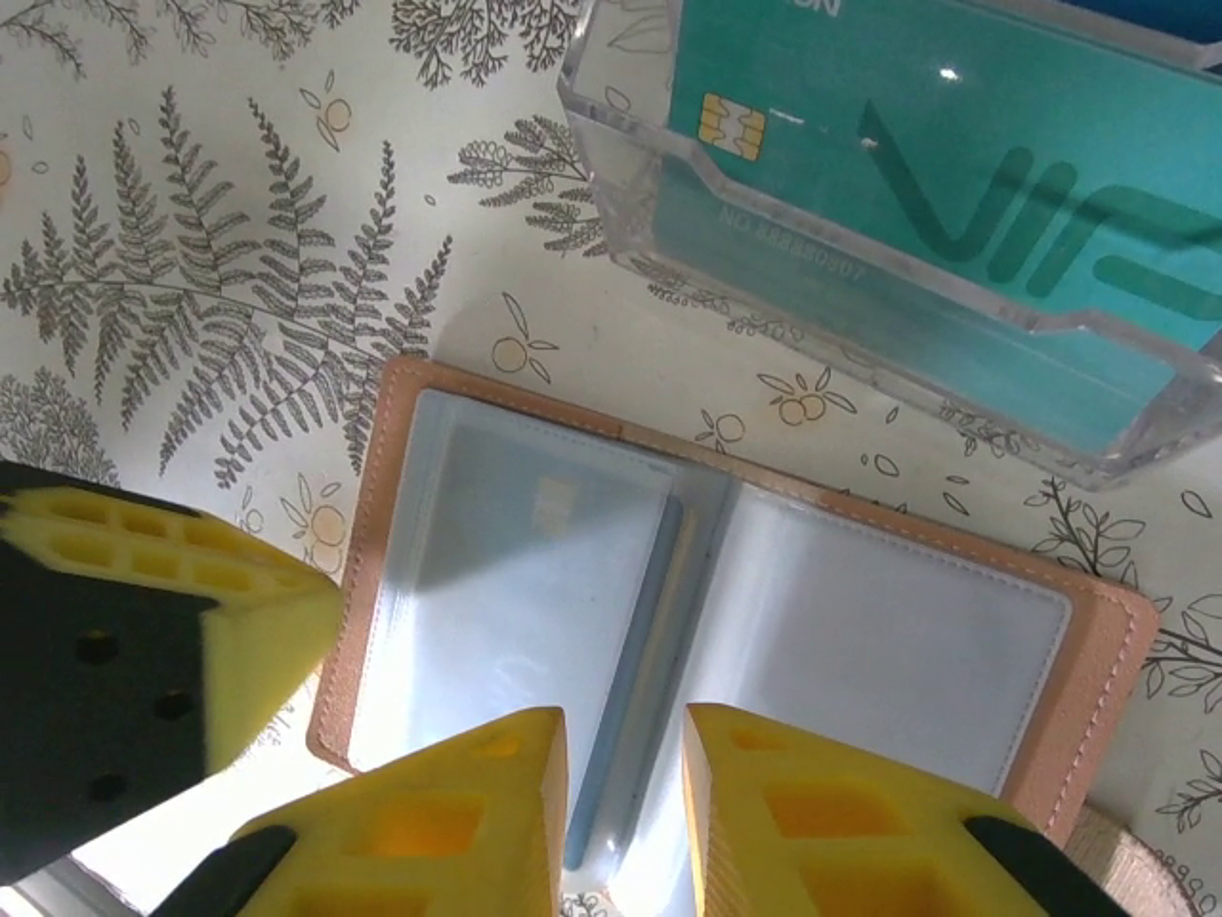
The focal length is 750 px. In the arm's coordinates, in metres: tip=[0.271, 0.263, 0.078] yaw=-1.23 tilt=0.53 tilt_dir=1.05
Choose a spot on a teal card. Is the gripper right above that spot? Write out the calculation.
Teal card: at (955, 191)
Where the gripper would land: (723, 628)
Gap right in the image ≈ 0.040 m
Gap up in the image ≈ 0.072 m
Image right, in the arm's axes = (cos(yaw), sin(yaw)) = (cos(-1.23), sin(-1.23)) = (0.334, -0.942)
Image up, in the arm's axes = (-sin(yaw), cos(yaw)) = (0.942, 0.334)
Move = gap right × image right + gap up × image up = 0.040 × (0.334, -0.942) + 0.072 × (0.942, 0.334) = (0.081, -0.014) m
New position = tip + move = (0.271, 0.263) + (0.081, -0.014) = (0.352, 0.249) m
Distance to move = √(0.081² + (-0.014)²) = 0.082 m
Lined up (within 0.02 m)? 0.082 ≥ 0.02, so no
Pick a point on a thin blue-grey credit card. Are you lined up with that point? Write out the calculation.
Thin blue-grey credit card: at (638, 650)
Where the gripper would land: (723, 628)
Gap right in the image ≈ -0.017 m
Gap up in the image ≈ -0.007 m
Image right, in the arm's axes = (cos(yaw), sin(yaw)) = (cos(-1.23), sin(-1.23)) = (0.334, -0.942)
Image up, in the arm's axes = (-sin(yaw), cos(yaw)) = (0.942, 0.334)
Move = gap right × image right + gap up × image up = -0.017 × (0.334, -0.942) + (-0.007) × (0.942, 0.334) = (-0.012, 0.014) m
New position = tip + move = (0.271, 0.263) + (-0.012, 0.014) = (0.259, 0.277) m
Distance to move = √((-0.012)² + 0.014²) = 0.018 m
Lined up (within 0.02 m)? 0.018 < 0.02, so yes
